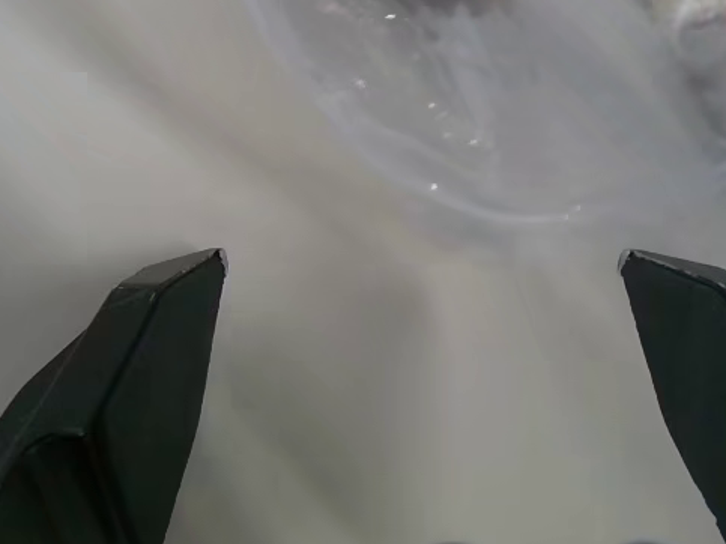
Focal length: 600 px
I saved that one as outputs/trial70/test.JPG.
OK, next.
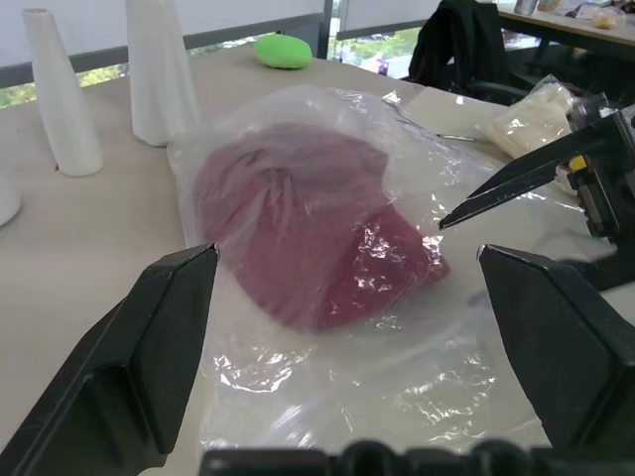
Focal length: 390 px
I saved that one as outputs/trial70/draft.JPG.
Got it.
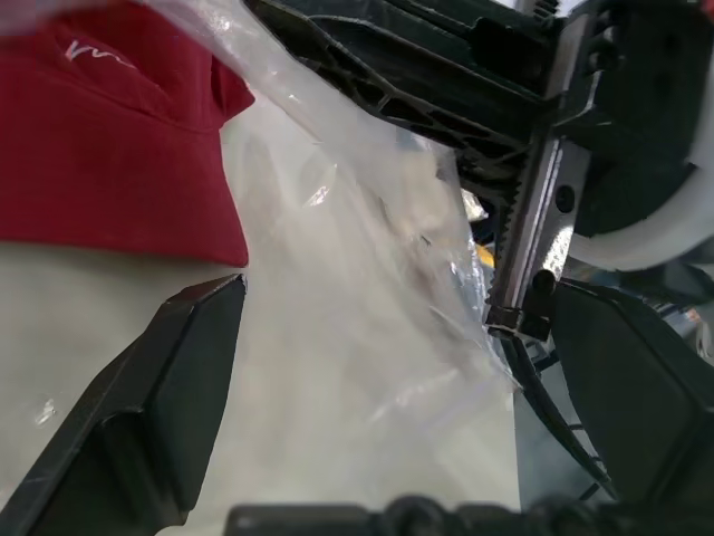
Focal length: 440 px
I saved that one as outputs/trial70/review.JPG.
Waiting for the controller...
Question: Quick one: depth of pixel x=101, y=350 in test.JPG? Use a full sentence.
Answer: In camera coordinates, pixel x=101, y=350 in test.JPG has a depth of 6.7 cm.

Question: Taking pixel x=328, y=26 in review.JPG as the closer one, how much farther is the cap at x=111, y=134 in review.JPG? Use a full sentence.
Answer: The range offset of the cap at x=111, y=134 in review.JPG beyond pixel x=328, y=26 in review.JPG is 6.4 cm.

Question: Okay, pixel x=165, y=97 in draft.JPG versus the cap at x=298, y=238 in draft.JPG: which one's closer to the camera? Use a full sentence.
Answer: Between pixel x=165, y=97 in draft.JPG and the cap at x=298, y=238 in draft.JPG, the one that comes first in depth is the cap at x=298, y=238 in draft.JPG.

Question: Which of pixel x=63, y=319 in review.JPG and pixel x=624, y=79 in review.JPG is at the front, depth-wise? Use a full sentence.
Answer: Looking at pixel x=63, y=319 in review.JPG and pixel x=624, y=79 in review.JPG, what sits nearer the lens is pixel x=624, y=79 in review.JPG.

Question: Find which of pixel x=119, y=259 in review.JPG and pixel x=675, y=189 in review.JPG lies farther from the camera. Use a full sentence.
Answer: Looking at pixel x=119, y=259 in review.JPG and pixel x=675, y=189 in review.JPG, the one further back is pixel x=119, y=259 in review.JPG.

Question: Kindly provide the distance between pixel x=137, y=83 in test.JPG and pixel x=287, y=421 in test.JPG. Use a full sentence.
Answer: The actual distance between pixel x=137, y=83 in test.JPG and pixel x=287, y=421 in test.JPG is close to 7.0 cm.

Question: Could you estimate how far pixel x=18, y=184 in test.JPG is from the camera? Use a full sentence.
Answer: Pixel x=18, y=184 in test.JPG appears at a camera distance of 9.4 cm.

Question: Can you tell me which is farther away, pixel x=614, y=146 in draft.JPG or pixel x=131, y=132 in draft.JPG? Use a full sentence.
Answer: Between pixel x=614, y=146 in draft.JPG and pixel x=131, y=132 in draft.JPG, the more distant from the lens is pixel x=131, y=132 in draft.JPG.

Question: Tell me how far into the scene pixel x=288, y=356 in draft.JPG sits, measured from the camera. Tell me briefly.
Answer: Pixel x=288, y=356 in draft.JPG sits 21.0 cm from the camera.

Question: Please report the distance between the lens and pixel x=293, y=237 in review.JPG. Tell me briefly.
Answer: Pixel x=293, y=237 in review.JPG is at a depth of 23.0 cm.

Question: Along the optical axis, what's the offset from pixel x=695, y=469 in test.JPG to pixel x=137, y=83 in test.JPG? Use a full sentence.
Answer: The distance from the camera to pixel x=137, y=83 in test.JPG exceeds that to pixel x=695, y=469 in test.JPG by 3.3 cm.

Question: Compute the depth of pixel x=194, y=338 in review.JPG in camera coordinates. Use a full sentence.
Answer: Pixel x=194, y=338 in review.JPG lies at roughly 7.1 cm from the camera.

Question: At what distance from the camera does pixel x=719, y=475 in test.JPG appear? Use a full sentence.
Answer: From where the picture was taken, pixel x=719, y=475 in test.JPG is about 7.5 cm away.

